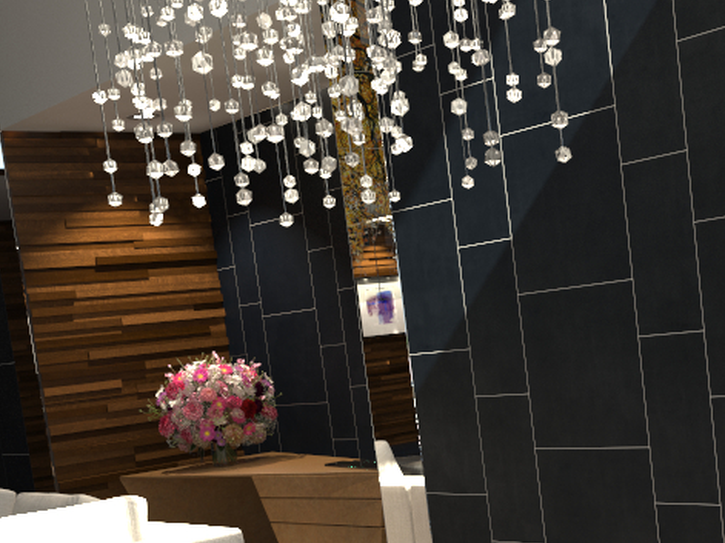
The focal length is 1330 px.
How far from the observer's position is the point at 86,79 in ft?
23.8

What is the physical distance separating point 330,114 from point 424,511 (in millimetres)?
3124

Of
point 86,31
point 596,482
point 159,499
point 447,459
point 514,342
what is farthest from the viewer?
point 159,499

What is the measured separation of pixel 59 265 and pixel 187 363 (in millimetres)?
998

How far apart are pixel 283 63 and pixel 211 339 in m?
2.34

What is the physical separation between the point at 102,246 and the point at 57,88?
1.23m

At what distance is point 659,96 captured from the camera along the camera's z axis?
4216 millimetres

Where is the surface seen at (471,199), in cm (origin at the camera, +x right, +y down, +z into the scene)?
(40, -26, 495)

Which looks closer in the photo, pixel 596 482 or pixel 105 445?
pixel 596 482

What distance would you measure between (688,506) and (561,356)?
0.73 m

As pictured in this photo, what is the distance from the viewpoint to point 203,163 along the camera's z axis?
8912 mm

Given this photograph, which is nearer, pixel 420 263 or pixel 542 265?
pixel 542 265

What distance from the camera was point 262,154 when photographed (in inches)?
329

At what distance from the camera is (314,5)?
5.94 m

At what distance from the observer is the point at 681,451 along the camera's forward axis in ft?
13.8

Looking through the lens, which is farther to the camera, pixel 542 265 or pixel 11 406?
pixel 11 406

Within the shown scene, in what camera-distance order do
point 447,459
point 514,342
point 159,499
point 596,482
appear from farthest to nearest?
point 159,499, point 447,459, point 514,342, point 596,482

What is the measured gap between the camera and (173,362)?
8.61 meters

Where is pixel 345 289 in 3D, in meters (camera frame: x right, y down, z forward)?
(-0.09, 0.11, 7.80)

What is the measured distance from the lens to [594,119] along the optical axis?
14.6ft

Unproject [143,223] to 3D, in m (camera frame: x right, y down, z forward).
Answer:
(-1.34, -0.27, 8.62)

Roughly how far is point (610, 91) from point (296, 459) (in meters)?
3.87

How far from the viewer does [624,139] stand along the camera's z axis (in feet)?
14.2
